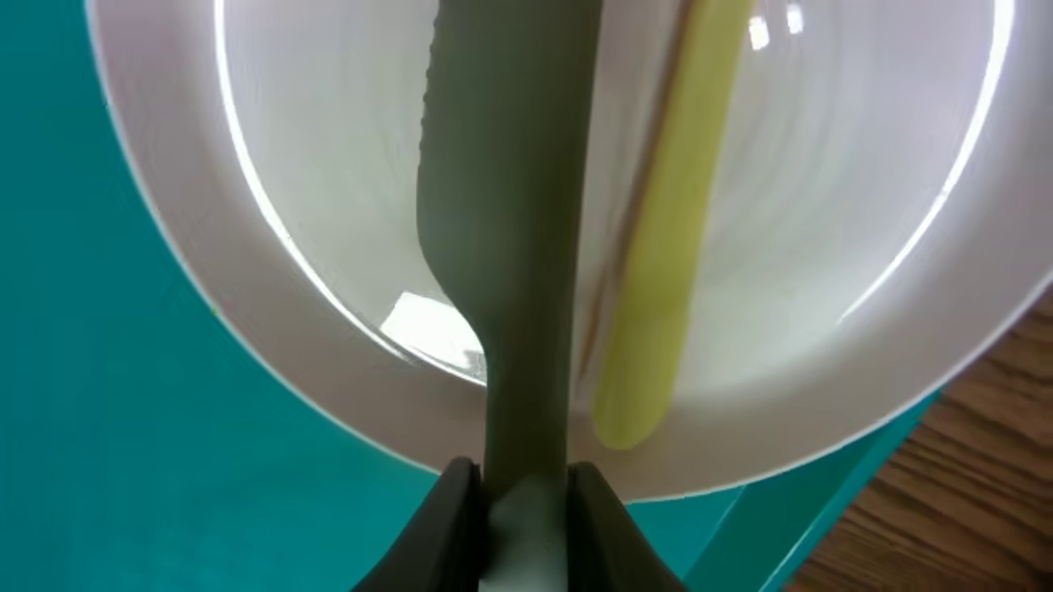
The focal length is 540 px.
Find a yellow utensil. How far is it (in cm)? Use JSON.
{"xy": [649, 314], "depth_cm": 12.7}
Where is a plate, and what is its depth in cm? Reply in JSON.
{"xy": [879, 245], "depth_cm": 11.3}
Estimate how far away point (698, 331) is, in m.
0.13
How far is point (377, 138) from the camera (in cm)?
11.9
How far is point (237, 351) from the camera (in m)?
0.16
